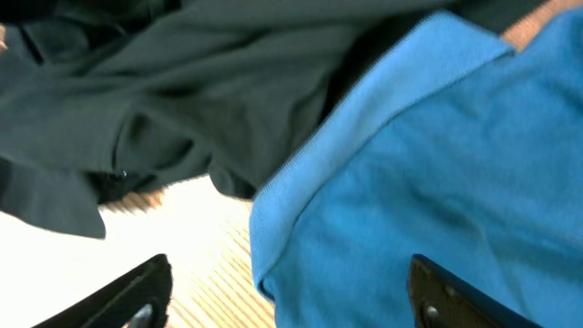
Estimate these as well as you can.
How far are you from the black garment near 183,98? Measure from the fingertips. Report lengths in cm.
=> 10.8 centimeters
